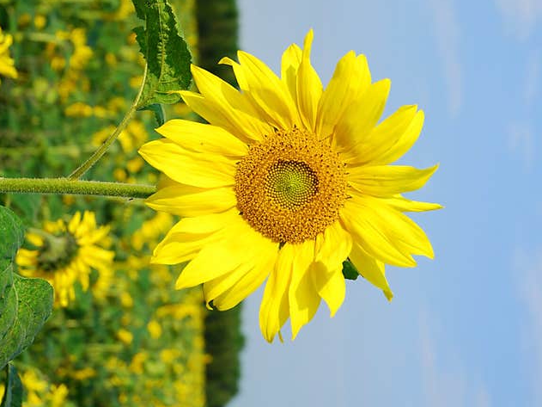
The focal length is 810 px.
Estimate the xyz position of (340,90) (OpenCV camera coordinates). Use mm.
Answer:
(135, -218, 1568)

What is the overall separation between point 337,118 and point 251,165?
0.21 m

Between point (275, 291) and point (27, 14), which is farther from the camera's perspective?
point (27, 14)

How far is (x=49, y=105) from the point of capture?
5.56 meters

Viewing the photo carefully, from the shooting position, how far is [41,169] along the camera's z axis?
5.20 meters

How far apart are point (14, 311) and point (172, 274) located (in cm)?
711

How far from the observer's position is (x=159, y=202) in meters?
1.59

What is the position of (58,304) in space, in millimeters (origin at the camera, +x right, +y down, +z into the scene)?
(-896, 425, 3442)

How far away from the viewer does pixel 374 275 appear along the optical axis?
1.61 m

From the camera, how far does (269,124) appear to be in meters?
1.66

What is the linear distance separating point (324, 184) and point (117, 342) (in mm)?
5392

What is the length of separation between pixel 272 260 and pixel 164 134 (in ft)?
1.09

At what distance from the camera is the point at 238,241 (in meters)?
1.65

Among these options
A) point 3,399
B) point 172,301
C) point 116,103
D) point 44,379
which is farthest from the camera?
point 172,301

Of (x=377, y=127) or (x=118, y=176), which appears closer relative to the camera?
(x=377, y=127)

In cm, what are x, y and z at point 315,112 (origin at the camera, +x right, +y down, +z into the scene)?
(9, -18, 162)

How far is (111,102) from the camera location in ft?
23.3

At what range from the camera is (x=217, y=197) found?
5.46 ft

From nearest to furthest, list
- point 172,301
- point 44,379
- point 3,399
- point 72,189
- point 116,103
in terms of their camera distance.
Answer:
point 72,189 → point 3,399 → point 44,379 → point 116,103 → point 172,301

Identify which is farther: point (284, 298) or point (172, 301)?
point (172, 301)

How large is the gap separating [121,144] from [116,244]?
790 millimetres

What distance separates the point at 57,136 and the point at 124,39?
183 cm

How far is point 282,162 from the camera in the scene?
1.69 meters
